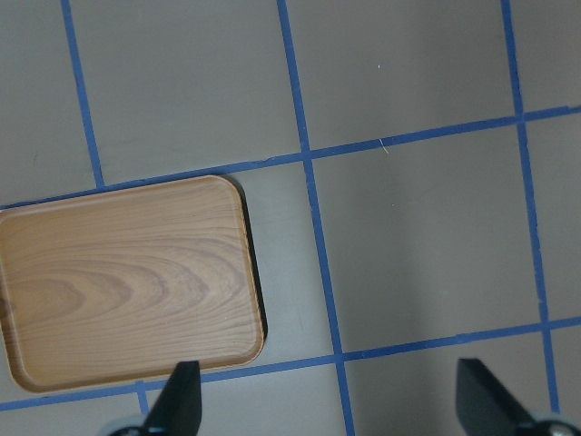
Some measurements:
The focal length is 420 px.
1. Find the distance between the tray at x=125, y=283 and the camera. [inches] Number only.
19.6
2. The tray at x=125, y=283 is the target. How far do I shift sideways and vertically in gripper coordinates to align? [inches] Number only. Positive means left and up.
[8.4, -2.2]
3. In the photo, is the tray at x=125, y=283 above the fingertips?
yes
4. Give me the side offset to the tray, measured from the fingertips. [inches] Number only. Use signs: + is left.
8.4
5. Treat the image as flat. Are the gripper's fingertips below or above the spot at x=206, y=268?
below
